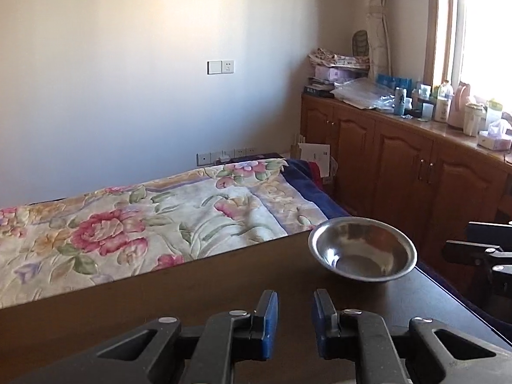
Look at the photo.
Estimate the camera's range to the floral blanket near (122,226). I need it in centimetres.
91.2cm
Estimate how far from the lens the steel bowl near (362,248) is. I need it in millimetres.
417mm
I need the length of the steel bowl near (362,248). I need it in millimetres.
130mm
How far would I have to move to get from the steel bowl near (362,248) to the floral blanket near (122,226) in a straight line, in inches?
32.0in
